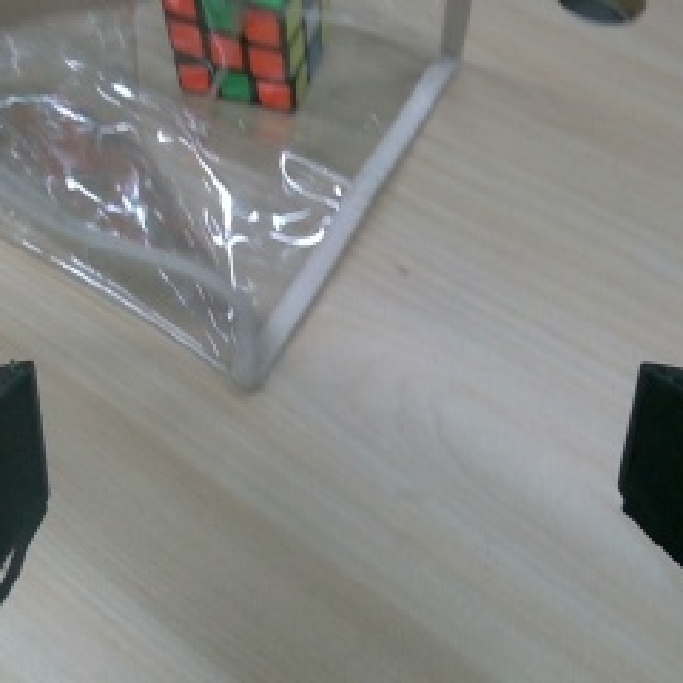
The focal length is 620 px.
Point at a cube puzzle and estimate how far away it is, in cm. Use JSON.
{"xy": [246, 44], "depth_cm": 26.2}
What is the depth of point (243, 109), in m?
0.285
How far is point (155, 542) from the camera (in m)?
0.200
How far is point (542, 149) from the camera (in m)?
0.280
